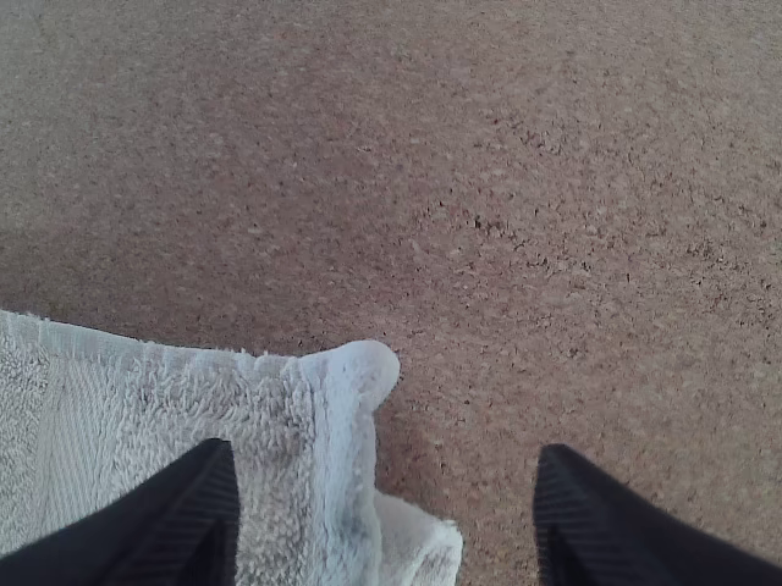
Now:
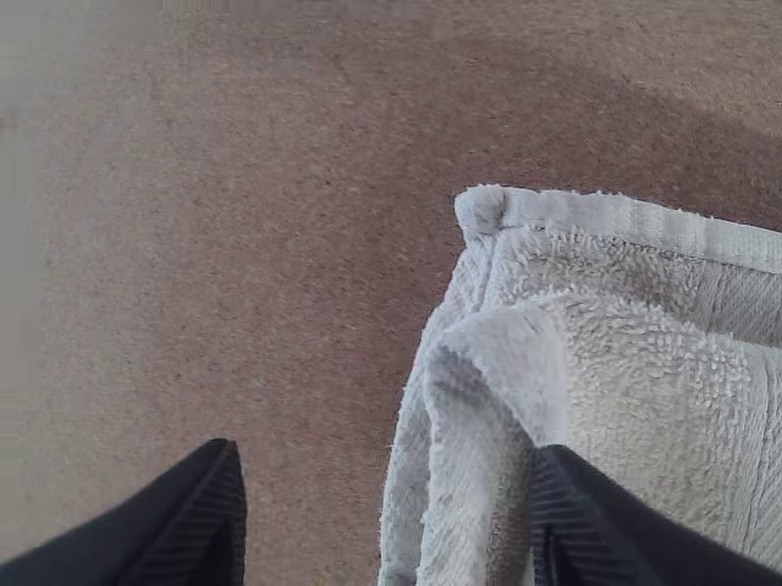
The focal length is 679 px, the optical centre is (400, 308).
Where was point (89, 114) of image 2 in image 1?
out of view
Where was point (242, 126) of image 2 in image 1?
out of view
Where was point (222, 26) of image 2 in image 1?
out of view
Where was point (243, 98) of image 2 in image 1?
out of view
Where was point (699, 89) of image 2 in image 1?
out of view
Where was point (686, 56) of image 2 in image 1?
out of view
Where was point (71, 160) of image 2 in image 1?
out of view
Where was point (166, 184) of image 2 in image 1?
out of view
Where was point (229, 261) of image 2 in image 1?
out of view
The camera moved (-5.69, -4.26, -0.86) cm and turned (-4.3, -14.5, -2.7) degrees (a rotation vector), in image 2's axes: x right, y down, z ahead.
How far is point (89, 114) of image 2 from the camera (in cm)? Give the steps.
Same point in image 1: out of view, so can't triangulate
Depth by eye: about 26.4 cm
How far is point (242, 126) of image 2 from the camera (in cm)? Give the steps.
Same point in image 1: out of view, so can't triangulate
Depth by eye: about 22.5 cm
